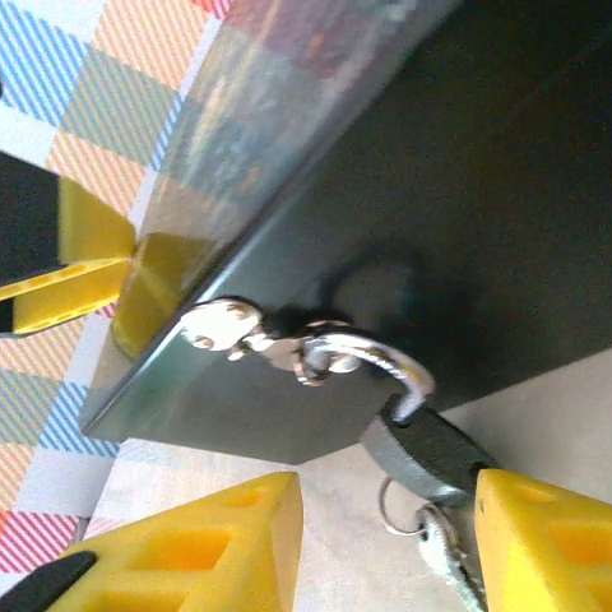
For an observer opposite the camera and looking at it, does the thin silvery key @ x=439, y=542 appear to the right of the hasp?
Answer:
No
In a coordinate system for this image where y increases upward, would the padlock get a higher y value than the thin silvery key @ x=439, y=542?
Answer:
Yes
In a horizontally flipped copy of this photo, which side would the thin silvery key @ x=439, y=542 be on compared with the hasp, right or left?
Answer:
Left
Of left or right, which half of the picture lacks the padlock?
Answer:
Left
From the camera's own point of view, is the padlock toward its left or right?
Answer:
Right
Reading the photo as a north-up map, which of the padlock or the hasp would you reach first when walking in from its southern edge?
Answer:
The padlock
